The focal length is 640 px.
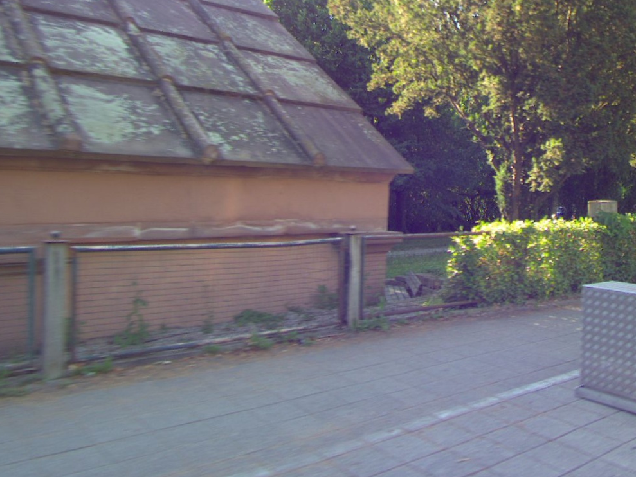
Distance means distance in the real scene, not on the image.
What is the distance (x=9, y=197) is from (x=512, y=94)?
6656 mm

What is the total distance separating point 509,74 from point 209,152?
495cm

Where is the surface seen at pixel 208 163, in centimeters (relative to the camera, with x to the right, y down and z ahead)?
(-109, -74, 666)

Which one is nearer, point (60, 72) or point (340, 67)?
point (60, 72)

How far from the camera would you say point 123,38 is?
7792mm

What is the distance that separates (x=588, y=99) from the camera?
811 cm

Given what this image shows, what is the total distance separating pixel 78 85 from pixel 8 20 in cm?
125

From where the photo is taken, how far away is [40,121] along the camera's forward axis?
584 centimetres

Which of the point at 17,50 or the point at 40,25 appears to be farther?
the point at 40,25

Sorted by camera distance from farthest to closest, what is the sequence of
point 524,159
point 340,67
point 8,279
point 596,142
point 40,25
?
point 340,67, point 524,159, point 596,142, point 40,25, point 8,279

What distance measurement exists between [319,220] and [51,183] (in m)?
2.88

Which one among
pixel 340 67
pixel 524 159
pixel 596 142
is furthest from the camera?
pixel 340 67

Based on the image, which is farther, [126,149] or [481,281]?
[481,281]

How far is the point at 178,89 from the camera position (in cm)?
722

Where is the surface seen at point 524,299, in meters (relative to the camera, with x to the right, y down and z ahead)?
(2.57, 0.73, 7.72)

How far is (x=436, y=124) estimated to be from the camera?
25012 mm

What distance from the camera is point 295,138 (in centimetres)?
736

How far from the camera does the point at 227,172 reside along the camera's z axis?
6.81m

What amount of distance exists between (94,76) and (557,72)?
215 inches

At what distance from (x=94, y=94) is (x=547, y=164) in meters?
5.85

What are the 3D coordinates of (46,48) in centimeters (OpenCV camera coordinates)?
(-273, -188, 686)

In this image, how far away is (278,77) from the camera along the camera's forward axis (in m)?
8.60

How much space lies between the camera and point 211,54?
27.4 feet
